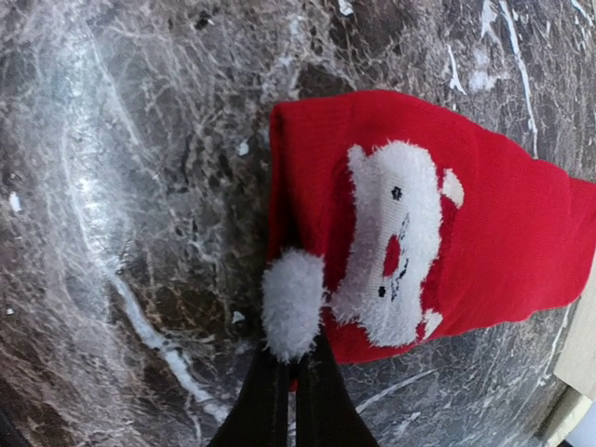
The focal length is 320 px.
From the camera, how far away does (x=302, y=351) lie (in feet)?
0.214

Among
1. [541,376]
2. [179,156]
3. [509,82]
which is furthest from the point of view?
[541,376]

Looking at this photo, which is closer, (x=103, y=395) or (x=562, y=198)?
(x=103, y=395)

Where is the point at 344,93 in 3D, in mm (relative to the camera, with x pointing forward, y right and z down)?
(82, 15, -36)

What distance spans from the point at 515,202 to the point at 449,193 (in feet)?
0.133

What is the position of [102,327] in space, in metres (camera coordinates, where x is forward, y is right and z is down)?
(0.078, -0.054, 0.030)

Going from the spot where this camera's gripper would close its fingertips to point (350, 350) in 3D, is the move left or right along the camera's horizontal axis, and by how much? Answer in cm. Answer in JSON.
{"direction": "right", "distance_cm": 1.8}

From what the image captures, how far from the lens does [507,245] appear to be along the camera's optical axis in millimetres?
106

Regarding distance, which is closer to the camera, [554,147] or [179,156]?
[179,156]

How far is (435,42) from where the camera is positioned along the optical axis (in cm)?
8.6

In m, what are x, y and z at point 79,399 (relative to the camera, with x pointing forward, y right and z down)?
(0.081, -0.071, 0.059)

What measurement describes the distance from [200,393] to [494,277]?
0.117 m

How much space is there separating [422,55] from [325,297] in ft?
0.264

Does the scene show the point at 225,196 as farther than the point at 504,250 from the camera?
No

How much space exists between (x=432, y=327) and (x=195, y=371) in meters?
0.082

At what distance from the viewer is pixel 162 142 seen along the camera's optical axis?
0.236 ft

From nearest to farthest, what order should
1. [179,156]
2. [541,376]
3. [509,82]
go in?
1. [179,156]
2. [509,82]
3. [541,376]

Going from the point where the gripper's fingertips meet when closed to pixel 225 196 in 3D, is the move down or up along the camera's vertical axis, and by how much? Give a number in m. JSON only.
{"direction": "up", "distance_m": 0.037}

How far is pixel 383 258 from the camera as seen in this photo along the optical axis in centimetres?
8.7

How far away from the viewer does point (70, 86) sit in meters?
0.061

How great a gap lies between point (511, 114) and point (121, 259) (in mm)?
149

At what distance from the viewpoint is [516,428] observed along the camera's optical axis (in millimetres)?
214

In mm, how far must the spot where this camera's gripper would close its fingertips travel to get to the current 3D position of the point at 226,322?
21

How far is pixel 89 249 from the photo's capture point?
0.237ft

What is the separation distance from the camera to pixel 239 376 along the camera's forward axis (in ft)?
0.314

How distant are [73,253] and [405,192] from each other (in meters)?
0.092

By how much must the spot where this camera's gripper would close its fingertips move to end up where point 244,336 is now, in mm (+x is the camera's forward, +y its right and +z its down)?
(12, -15, 4)
